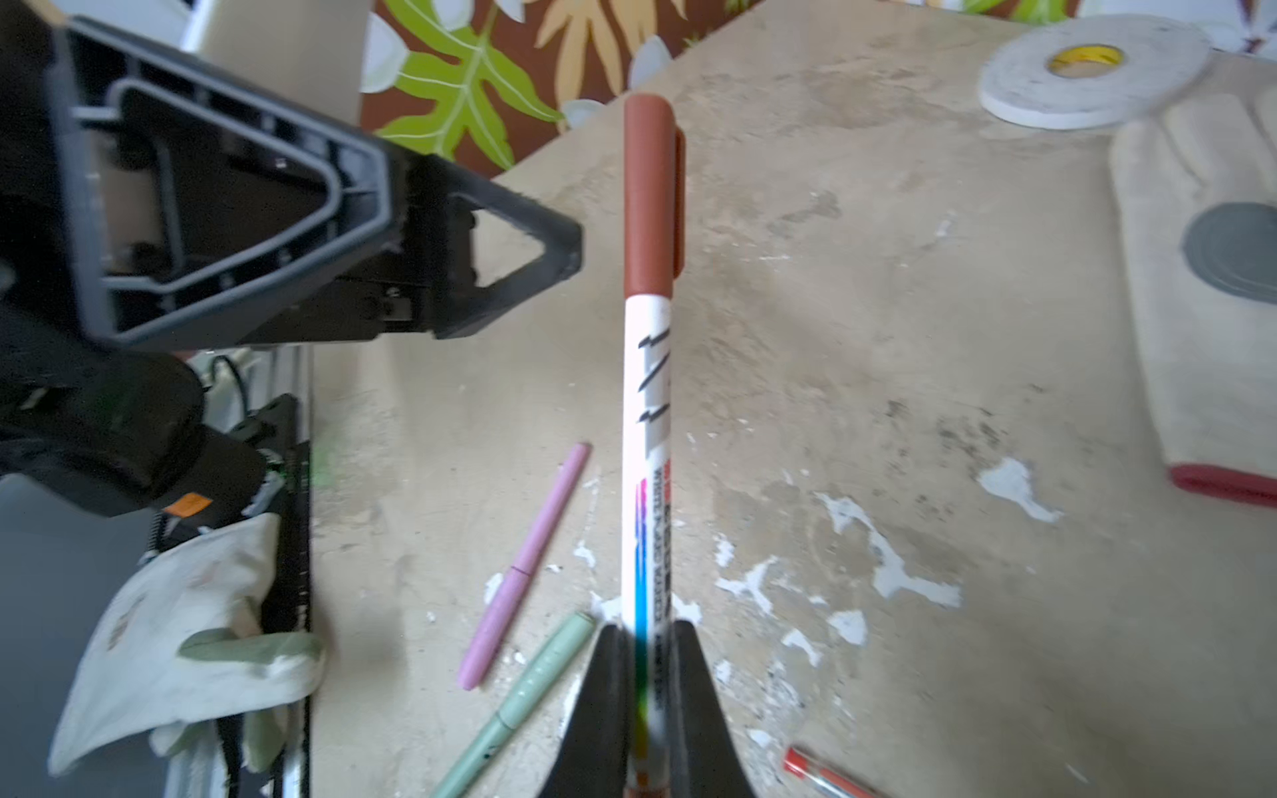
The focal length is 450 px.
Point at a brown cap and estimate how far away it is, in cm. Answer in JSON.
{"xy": [654, 137], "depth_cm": 9.7}
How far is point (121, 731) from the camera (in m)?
0.235
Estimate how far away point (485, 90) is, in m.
0.529
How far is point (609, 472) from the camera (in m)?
0.279
